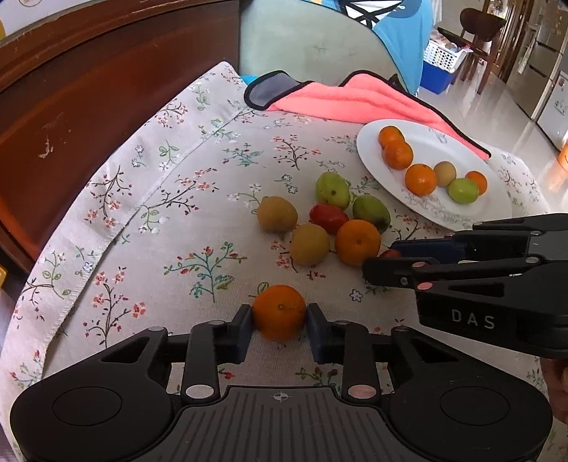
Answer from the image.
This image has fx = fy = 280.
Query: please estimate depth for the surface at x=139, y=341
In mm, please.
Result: The depth is 82 mm.
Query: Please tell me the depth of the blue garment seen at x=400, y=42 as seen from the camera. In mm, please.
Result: Depth: 336 mm.
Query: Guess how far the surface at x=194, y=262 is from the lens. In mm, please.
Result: Roughly 191 mm.
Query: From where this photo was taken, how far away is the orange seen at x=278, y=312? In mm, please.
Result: The orange seen at x=278, y=312 sits about 138 mm away.
